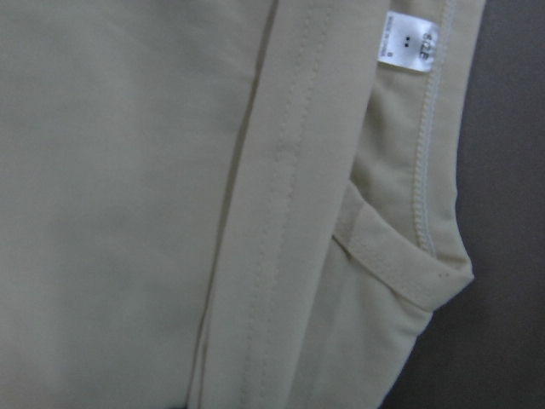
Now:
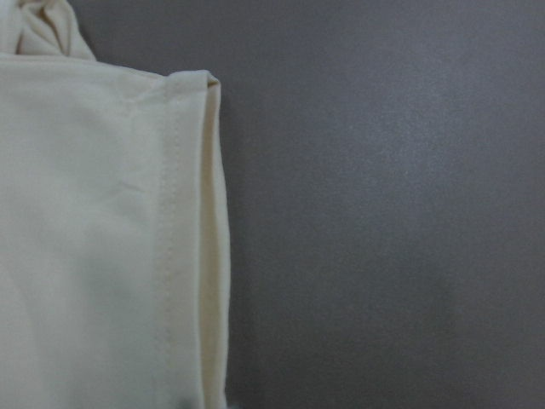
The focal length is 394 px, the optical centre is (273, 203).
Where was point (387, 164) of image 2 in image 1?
out of view
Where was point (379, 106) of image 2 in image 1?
out of view
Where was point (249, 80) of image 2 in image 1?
out of view
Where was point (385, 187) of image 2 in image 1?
out of view
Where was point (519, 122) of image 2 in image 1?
out of view
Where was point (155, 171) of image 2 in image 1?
out of view
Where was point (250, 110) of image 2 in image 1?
out of view
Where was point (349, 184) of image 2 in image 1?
out of view
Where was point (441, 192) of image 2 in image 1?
out of view
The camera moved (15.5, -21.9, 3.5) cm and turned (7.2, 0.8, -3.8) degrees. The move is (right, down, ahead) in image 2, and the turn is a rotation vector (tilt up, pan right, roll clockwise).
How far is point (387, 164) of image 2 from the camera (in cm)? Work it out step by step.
Same point in image 1: out of view, so can't triangulate
Estimated depth: about 17.7 cm
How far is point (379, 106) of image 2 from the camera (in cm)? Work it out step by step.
Same point in image 1: out of view, so can't triangulate
Estimated depth: about 18.2 cm
